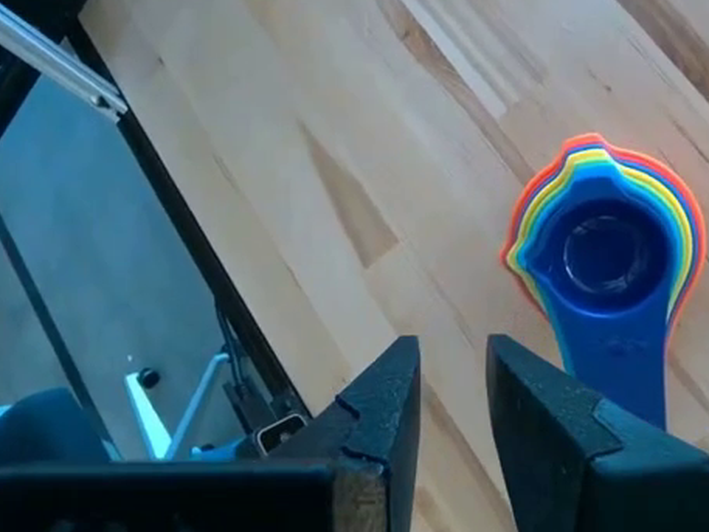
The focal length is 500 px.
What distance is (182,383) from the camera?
161.5 centimetres

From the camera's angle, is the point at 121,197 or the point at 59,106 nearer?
the point at 121,197

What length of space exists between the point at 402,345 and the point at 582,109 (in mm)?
229

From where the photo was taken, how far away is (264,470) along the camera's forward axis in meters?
0.035

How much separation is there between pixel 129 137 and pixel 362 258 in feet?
0.818

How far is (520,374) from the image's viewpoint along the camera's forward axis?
0.267ft

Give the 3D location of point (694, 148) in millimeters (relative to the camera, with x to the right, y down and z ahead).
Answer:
(175, -61, 241)

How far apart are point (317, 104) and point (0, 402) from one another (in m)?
2.362

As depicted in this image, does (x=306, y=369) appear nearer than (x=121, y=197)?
Yes

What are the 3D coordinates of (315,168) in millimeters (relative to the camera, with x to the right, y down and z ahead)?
(-26, -68, 359)

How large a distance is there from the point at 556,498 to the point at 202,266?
383 mm

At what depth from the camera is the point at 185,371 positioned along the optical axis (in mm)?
1604

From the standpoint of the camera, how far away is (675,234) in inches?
7.47

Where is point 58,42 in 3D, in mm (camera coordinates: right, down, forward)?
(-266, -202, 486)

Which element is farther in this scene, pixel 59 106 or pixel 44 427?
pixel 59 106

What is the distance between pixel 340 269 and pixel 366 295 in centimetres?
2.7

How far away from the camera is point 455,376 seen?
0.314m

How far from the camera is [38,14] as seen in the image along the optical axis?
46.1 centimetres

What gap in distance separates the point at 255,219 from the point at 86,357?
1735mm

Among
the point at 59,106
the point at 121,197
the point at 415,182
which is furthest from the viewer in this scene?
the point at 59,106

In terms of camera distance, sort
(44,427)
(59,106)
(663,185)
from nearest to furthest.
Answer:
(663,185)
(44,427)
(59,106)

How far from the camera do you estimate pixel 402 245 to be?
1.075 ft

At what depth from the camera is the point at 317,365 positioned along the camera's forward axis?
0.367m
